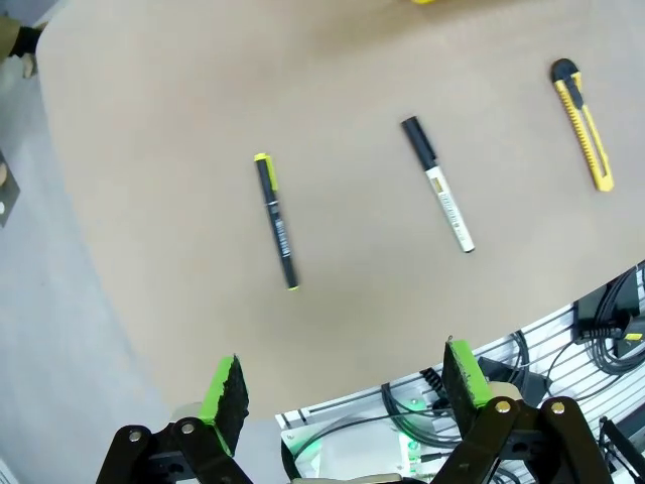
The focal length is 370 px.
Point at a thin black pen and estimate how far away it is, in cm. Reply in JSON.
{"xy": [277, 221], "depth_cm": 34.1}
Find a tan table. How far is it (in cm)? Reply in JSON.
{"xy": [181, 92], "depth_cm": 33.7}
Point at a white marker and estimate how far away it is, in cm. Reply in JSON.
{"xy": [436, 185], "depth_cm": 32.6}
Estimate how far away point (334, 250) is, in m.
0.348
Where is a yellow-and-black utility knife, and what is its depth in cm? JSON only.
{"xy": [583, 124], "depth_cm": 29.1}
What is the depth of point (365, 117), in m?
0.323
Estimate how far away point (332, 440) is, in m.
0.508
